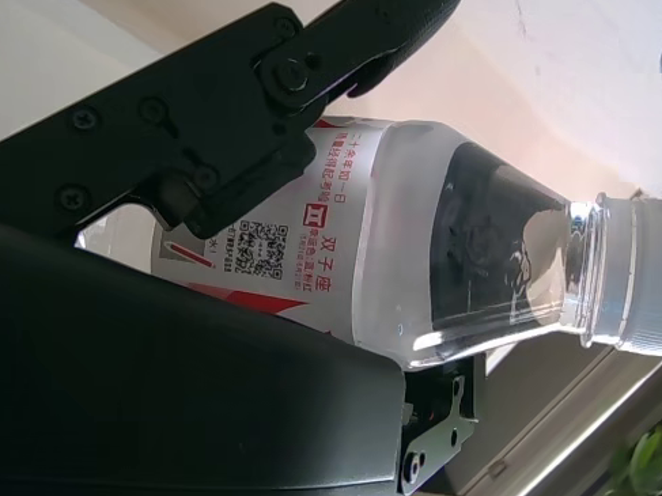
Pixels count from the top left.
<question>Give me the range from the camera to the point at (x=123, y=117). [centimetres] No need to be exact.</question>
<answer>Somewhere near 8 cm.</answer>
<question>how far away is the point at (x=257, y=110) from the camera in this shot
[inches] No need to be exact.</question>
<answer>Maybe 3 in.</answer>
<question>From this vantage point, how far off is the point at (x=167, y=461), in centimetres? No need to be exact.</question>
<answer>Estimated at 6 cm.</answer>
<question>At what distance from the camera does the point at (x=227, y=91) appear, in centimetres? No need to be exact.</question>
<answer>Close to 8 cm.</answer>
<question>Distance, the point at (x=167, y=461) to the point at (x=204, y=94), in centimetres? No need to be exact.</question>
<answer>The distance is about 5 cm.</answer>
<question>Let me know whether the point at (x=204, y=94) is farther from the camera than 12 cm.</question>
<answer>no</answer>
